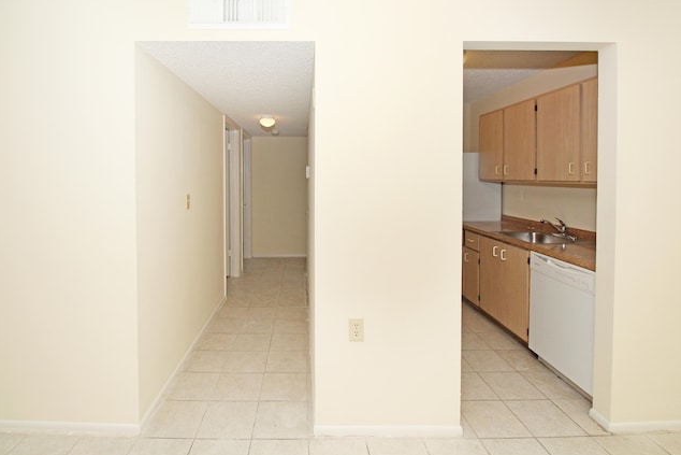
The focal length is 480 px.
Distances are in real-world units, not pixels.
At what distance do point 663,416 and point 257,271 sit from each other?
5613 millimetres

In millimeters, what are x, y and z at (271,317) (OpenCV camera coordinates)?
(-707, 921, 4873)

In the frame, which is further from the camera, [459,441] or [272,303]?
[272,303]

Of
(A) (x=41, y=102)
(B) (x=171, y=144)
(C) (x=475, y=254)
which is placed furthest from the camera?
(C) (x=475, y=254)

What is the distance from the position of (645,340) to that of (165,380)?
2.88m

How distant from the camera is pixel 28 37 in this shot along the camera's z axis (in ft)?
8.02

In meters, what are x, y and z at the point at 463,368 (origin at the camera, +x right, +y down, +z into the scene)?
(0.91, 1.04, 3.54)

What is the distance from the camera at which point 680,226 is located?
2588mm

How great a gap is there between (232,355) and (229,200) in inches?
130

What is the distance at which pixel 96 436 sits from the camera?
255cm

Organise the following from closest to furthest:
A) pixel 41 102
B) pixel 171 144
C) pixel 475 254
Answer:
pixel 41 102, pixel 171 144, pixel 475 254

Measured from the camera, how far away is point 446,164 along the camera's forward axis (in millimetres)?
2532

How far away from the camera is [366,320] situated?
2576 millimetres

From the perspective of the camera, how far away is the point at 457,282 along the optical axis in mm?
2572

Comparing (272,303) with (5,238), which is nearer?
(5,238)

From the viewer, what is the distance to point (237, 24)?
7.99ft

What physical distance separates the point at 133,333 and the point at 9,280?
2.37 ft

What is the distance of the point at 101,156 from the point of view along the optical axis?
2495mm

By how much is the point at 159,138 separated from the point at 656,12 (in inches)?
113

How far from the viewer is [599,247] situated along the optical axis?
8.95 ft

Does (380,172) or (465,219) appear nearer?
(380,172)

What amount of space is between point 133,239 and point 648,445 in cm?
291

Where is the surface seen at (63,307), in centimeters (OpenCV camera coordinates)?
(-148, 42, 255)
